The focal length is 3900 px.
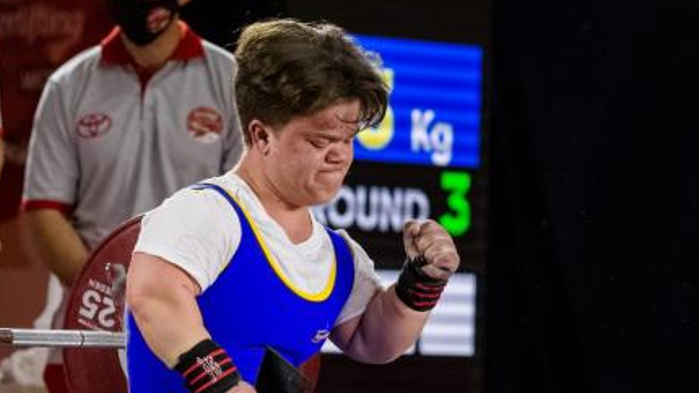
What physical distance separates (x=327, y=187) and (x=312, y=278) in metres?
0.15

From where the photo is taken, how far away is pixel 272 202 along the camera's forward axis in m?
6.46

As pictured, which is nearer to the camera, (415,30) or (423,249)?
(423,249)

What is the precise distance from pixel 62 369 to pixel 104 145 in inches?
28.3

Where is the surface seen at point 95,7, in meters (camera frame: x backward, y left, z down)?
(-10.09, 0.66, -0.49)

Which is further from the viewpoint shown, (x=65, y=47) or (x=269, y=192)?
(x=65, y=47)

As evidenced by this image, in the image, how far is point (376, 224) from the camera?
36.8 feet

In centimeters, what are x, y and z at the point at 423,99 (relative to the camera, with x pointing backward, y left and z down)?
(-1133, -22, -28)

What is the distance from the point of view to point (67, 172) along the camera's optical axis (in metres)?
9.84

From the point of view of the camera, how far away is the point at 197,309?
5.96 m

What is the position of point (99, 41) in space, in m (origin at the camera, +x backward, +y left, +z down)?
(-10.08, 0.65, -0.40)

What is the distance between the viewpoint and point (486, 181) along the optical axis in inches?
456

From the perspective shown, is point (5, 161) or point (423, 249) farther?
point (5, 161)

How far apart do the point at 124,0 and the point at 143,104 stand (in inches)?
12.1

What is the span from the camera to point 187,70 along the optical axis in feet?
32.8

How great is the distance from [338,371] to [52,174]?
1510 mm

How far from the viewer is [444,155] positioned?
11.4m

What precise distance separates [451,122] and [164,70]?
1.66 meters

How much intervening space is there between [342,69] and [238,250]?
361 mm

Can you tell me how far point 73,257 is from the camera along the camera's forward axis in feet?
31.8

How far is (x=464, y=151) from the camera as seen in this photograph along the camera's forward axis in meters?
11.5
